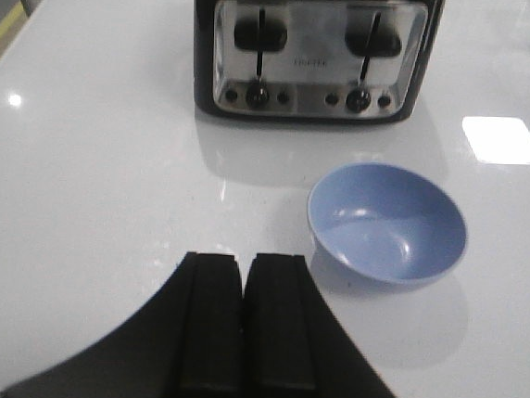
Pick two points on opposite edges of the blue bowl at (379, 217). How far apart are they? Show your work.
Actual span ≈ 13.3 cm
Edges: (310, 193), (461, 253)
Apparent span = √((461 − 310)² + (253 − 193)²) = 162 px
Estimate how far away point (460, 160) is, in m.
0.53
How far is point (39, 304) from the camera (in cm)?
38.7
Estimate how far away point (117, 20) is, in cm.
72.3
